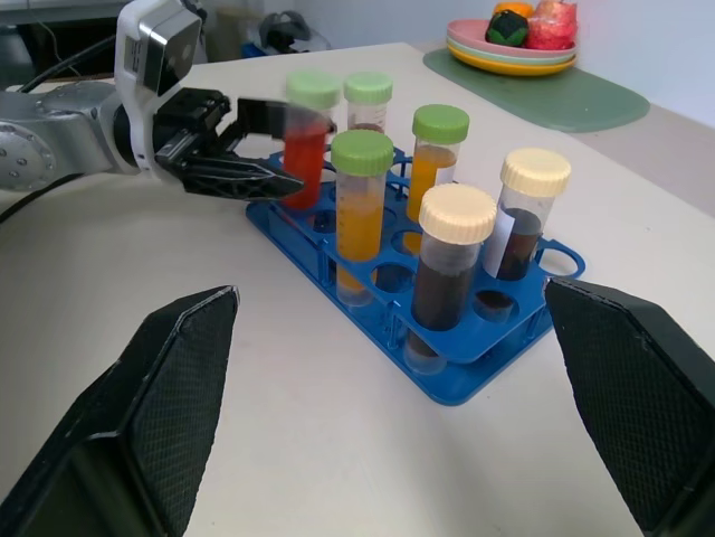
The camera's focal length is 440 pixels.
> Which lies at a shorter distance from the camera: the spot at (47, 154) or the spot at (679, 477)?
the spot at (679, 477)
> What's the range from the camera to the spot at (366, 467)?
~22.4 centimeters
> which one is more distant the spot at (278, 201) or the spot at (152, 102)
the spot at (278, 201)
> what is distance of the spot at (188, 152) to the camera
~28.3 centimeters
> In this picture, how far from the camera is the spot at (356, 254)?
~27.4 centimeters
